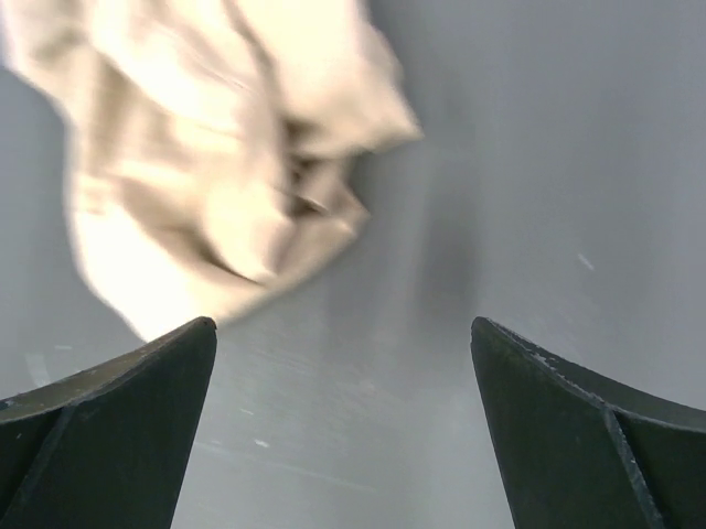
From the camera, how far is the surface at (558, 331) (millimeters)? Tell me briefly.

I'd say 220mm.

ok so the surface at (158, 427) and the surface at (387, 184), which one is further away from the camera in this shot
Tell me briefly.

The surface at (387, 184).

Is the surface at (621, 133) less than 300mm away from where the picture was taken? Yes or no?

Yes

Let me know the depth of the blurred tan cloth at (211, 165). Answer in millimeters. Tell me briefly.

Around 219mm.

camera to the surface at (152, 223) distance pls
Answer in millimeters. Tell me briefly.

Close to 217mm.

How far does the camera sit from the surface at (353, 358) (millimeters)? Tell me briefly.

Roughly 242mm from the viewpoint.

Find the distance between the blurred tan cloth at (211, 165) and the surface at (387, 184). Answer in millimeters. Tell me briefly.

They're about 93mm apart.

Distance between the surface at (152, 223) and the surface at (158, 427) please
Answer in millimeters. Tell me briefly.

roughly 139mm

